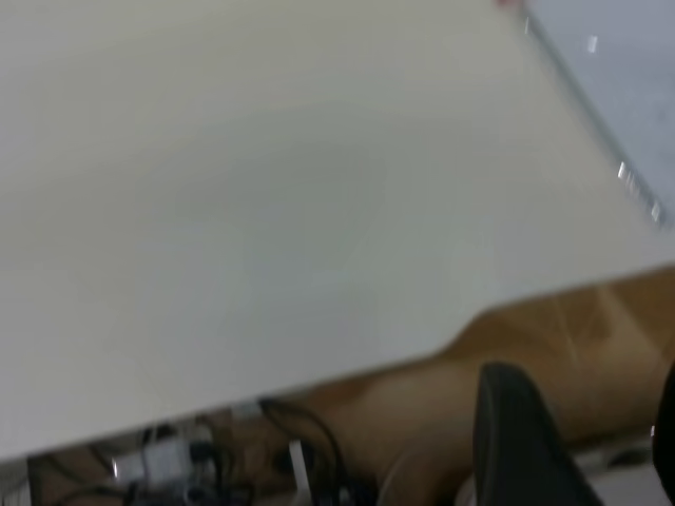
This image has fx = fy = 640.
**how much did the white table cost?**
Can't tell from a photo.

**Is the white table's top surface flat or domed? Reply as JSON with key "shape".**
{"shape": "flat"}

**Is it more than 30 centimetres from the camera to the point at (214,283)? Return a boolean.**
True

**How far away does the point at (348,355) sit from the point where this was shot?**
The camera is 46.3 centimetres from the point at (348,355).

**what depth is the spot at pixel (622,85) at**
50.4 centimetres, roughly.

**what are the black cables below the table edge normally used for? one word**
Connecting

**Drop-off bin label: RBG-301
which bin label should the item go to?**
It should go to the bin labelled RBG-301.

